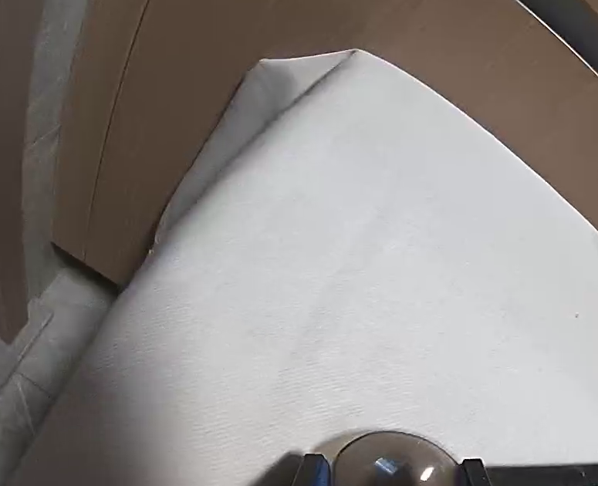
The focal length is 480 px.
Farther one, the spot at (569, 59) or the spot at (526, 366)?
spot at (569, 59)
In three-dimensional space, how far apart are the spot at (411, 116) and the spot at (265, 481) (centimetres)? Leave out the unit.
21.5
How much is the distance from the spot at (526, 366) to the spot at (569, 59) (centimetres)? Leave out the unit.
20.6
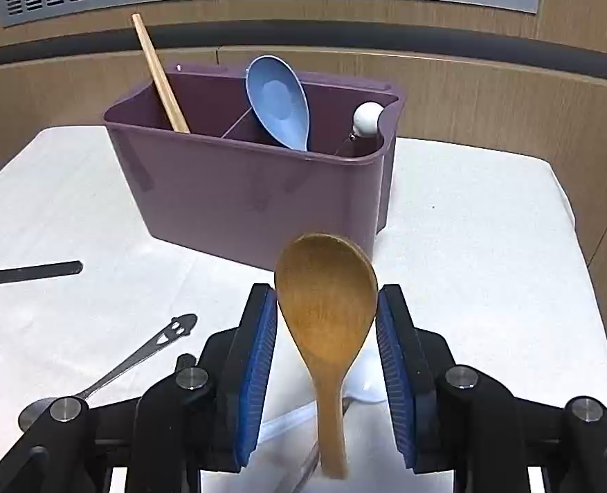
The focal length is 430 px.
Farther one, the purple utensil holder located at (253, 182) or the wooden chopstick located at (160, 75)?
wooden chopstick
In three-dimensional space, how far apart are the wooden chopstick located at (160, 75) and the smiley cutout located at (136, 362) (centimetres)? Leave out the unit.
20.4
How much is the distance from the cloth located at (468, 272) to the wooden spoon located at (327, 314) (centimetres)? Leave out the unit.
18.9
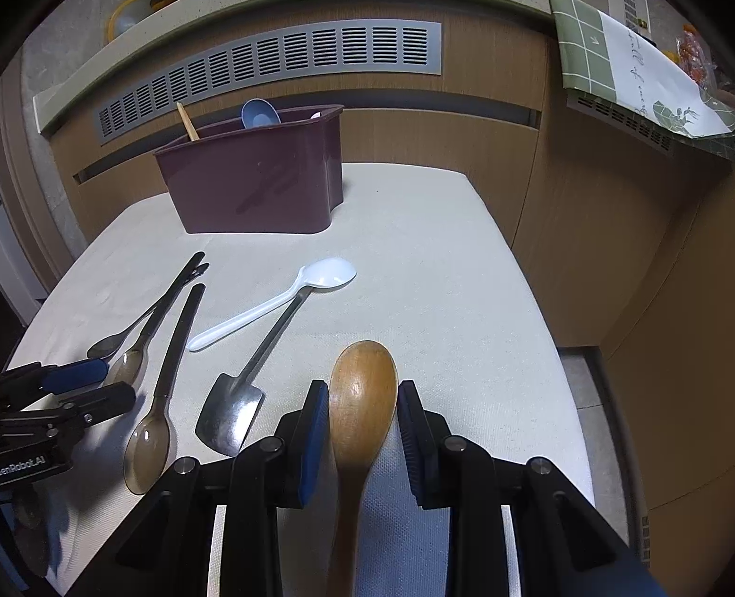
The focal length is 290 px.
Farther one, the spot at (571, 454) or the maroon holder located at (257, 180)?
maroon holder located at (257, 180)
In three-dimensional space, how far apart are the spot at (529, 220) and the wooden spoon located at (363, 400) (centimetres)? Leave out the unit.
44.0
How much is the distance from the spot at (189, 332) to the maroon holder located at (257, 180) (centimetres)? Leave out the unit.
13.6
